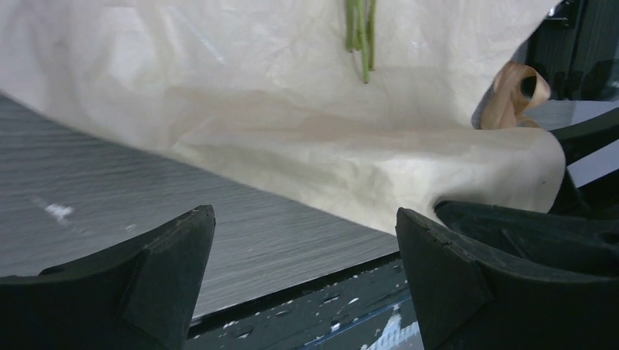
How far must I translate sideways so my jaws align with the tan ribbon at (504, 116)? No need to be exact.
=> Just about 25 centimeters right.
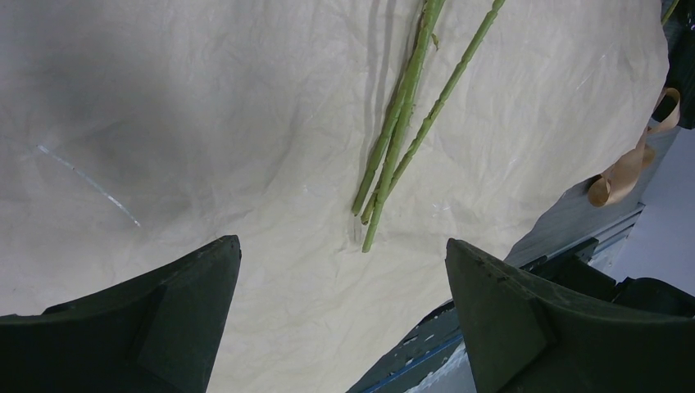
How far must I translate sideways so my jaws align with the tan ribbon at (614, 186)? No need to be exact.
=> Just about 32 centimeters right.
